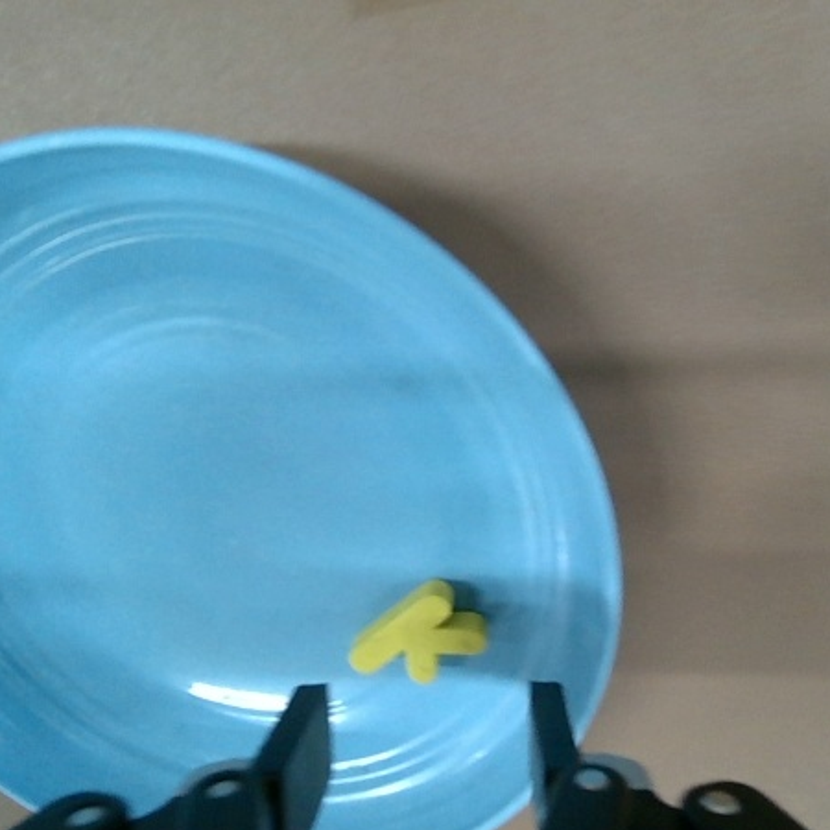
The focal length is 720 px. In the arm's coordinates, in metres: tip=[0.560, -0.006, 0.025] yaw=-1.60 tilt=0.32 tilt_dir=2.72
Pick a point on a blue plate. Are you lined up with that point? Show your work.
Blue plate: pixel (102, 462)
Where the gripper would land: (444, 659)
Offset right in the picture: about -0.088 m
Offset up in the picture: about 0.050 m
Picture right, in the arm's axes = (cos(yaw), sin(yaw)) = (cos(-1.60), sin(-1.60)) = (-0.029, -1.000)
Picture up, in the arm's axes = (-sin(yaw), cos(yaw)) = (1.000, -0.029)
Move = offset right * picture right + offset up * picture up = -0.088 * (-0.029, -1.000) + 0.050 * (1.000, -0.029) = (0.053, 0.087) m
Goal = tip + move = (0.560, -0.006) + (0.053, 0.087) = (0.613, 0.081) m
Distance to move = sqrt(0.053^2 + 0.087^2) = 0.102 m
Lined up (within 0.02 m)? 0.102 >= 0.02, so no
